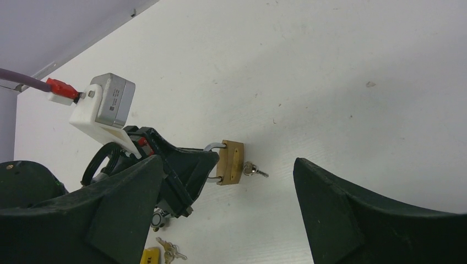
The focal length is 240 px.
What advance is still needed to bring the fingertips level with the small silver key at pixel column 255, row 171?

Measured along the approach axis, the fingertips are short of the small silver key at pixel column 255, row 171 by 114 mm.

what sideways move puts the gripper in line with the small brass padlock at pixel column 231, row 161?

The TCP must translate sideways to align with the small brass padlock at pixel column 231, row 161, by 3 mm to the right.

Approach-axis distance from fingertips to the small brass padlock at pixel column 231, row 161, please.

Ignoring sideways offset, the small brass padlock at pixel column 231, row 161 is ahead of the fingertips along the approach axis by 113 mm.

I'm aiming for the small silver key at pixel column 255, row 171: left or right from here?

From the hand's current position, the small silver key at pixel column 255, row 171 is to the right.

